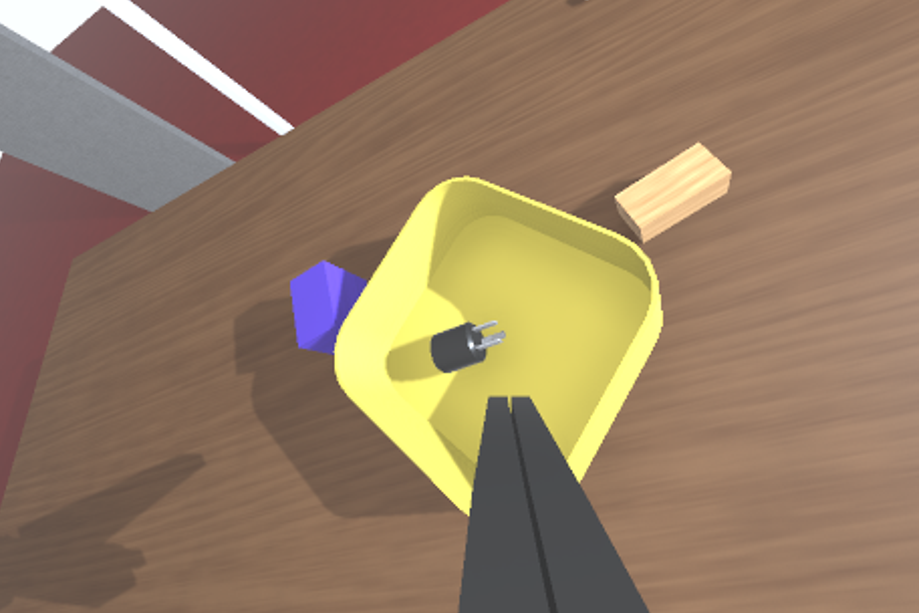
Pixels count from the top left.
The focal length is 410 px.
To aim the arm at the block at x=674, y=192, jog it 11.0 centimetres right and 6.9 centimetres up.
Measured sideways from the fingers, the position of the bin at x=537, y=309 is 3.2 centimetres right.
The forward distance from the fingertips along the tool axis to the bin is 15.3 centimetres.
